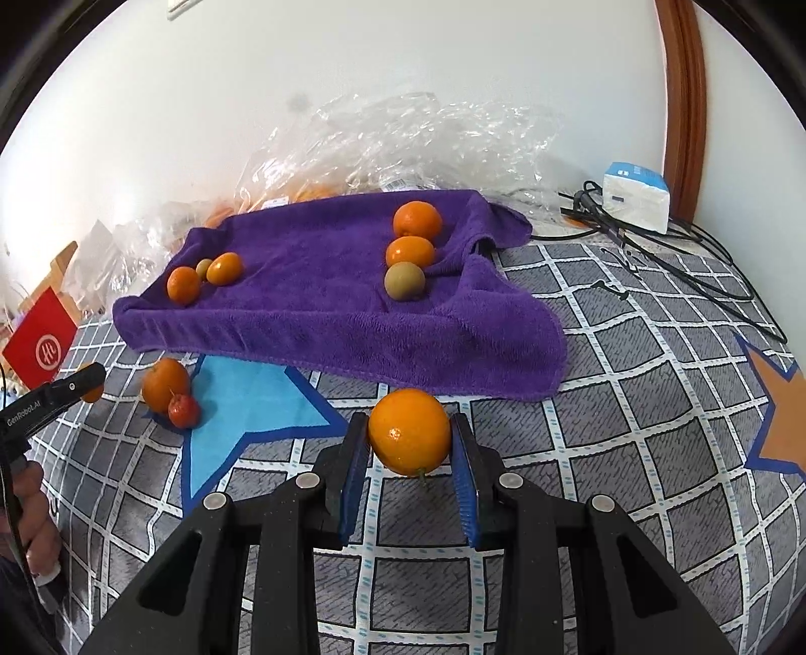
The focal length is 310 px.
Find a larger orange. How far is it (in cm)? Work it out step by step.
Pixel: (409, 426)
Edge pixels: (390, 393), (429, 471)
Size in pixels = √((429 − 390)² + (471 − 393)²) = 87 px
Real size ≈ 3.1 cm
Distance = focal length × real size / size in pixels = 310 × 3.1 / 87 = 11.0 cm
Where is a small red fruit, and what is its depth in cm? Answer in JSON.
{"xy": [183, 408], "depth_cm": 15.4}
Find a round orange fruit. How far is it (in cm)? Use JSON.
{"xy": [415, 219], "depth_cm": 24.4}
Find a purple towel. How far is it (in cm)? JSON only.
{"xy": [309, 303], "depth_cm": 22.6}
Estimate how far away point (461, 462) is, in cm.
9.2
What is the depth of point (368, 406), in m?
0.159
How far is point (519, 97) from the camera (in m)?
0.323
